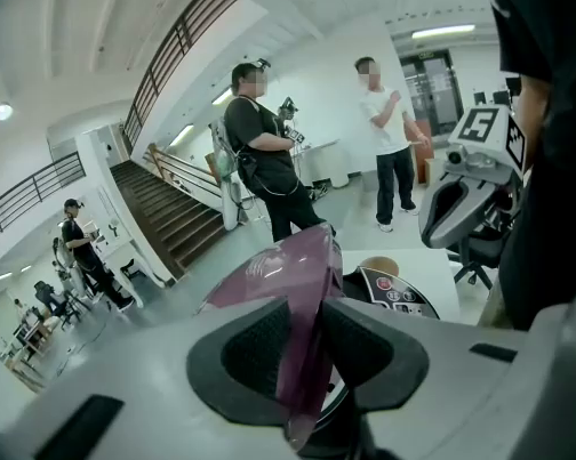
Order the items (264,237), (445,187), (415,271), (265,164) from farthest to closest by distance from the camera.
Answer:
(264,237)
(265,164)
(415,271)
(445,187)

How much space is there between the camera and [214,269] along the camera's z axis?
1.961 m

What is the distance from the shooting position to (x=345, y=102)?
86.98 inches

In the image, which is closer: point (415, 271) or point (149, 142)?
point (415, 271)

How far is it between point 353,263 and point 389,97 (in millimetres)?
1558

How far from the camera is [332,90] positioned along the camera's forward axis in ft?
7.182

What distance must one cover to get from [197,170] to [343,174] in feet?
8.790

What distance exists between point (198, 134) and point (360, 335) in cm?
523.8

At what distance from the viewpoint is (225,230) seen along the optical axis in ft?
9.290

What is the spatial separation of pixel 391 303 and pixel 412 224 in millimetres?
1922

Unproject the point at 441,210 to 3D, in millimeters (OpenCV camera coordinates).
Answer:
(201, -22, 175)

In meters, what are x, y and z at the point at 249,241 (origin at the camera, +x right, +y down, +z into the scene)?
(-0.506, 0.153, 2.261)

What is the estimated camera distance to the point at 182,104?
2471mm

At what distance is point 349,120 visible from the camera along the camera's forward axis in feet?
7.719

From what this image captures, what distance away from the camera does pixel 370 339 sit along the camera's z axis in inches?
2.68

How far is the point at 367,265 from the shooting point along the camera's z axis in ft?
1.518

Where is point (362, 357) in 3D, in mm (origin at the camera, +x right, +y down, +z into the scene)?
(36, 65, 72)

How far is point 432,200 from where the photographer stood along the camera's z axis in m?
0.183

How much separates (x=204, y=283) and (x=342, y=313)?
203.2cm

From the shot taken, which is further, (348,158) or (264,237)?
(348,158)

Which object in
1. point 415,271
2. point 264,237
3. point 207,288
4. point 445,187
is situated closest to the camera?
point 445,187

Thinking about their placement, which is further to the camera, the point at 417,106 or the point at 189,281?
the point at 417,106

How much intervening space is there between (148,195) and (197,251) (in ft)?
6.704
